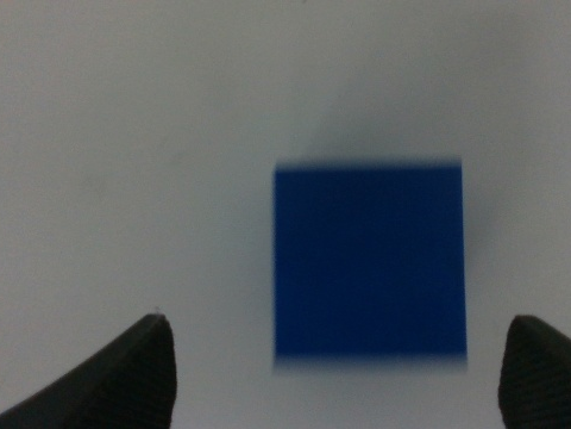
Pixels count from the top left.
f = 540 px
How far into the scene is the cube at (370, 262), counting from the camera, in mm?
136 mm, roughly.
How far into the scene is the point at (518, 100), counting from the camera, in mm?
184 mm, roughly.
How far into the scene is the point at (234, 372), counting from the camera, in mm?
188 mm, roughly.
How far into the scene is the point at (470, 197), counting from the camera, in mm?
184 mm, roughly.
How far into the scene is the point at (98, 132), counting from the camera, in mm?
193 mm, roughly.
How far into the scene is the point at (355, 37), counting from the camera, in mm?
188 mm, roughly.
